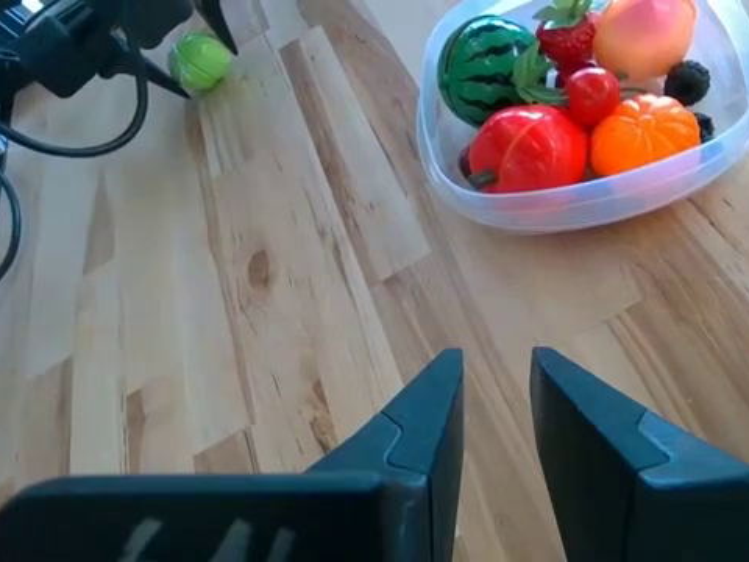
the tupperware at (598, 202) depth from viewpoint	0.250 m
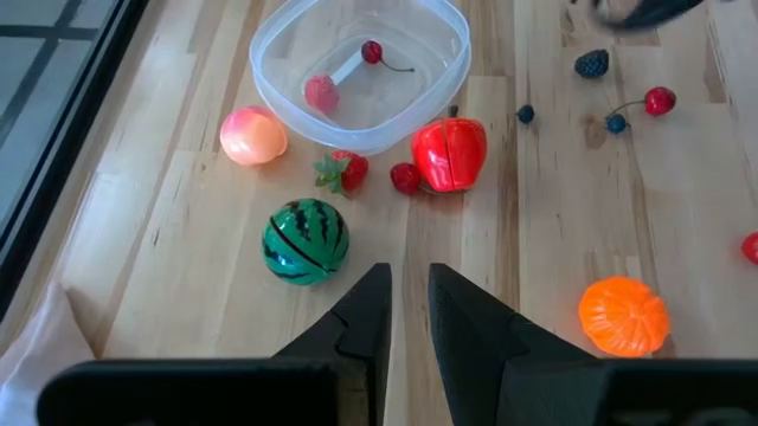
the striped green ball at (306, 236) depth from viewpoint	0.251 m
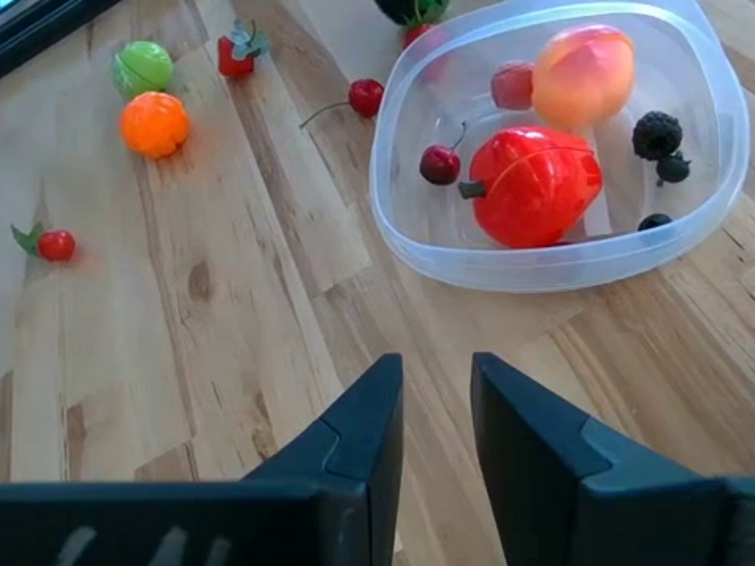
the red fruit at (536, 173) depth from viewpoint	0.245 m
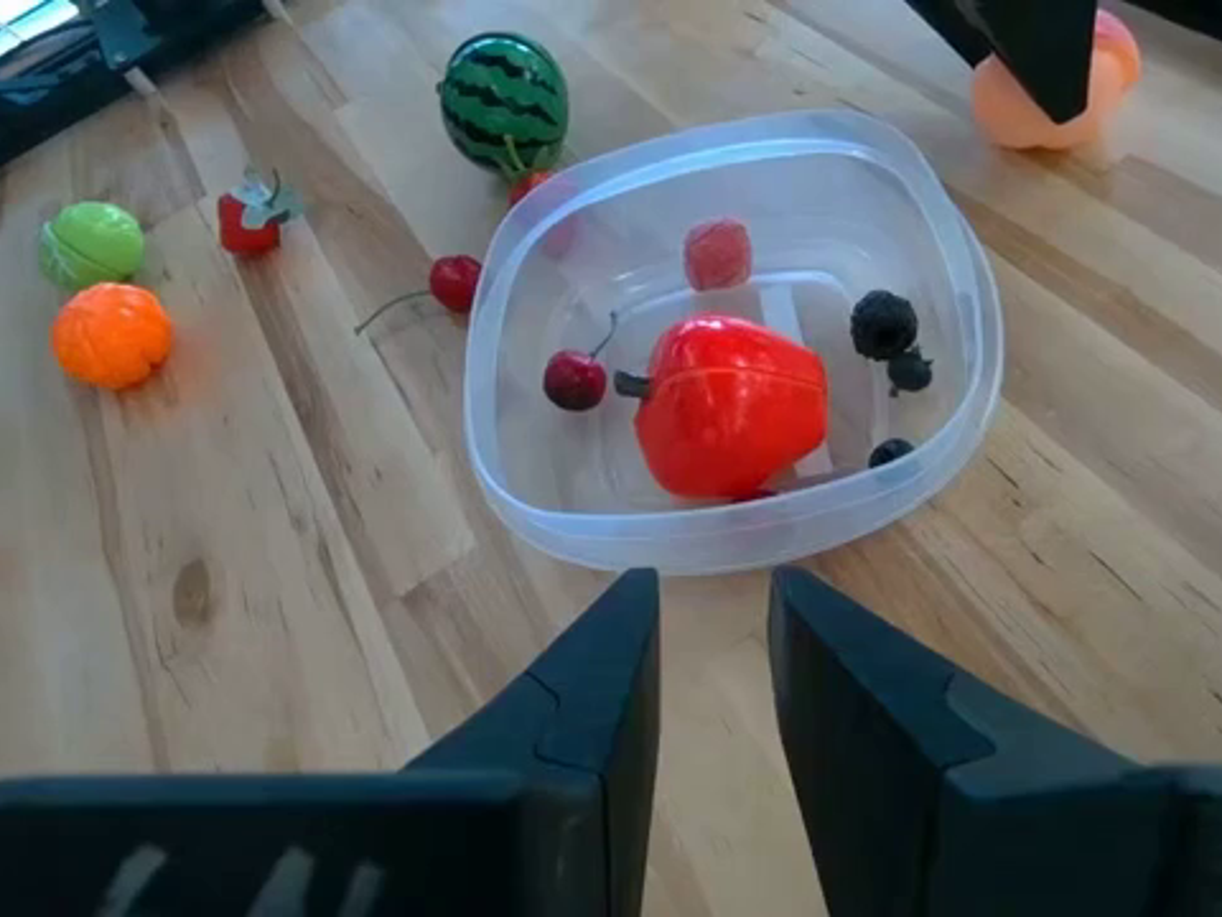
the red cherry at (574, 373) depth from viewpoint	0.318 m
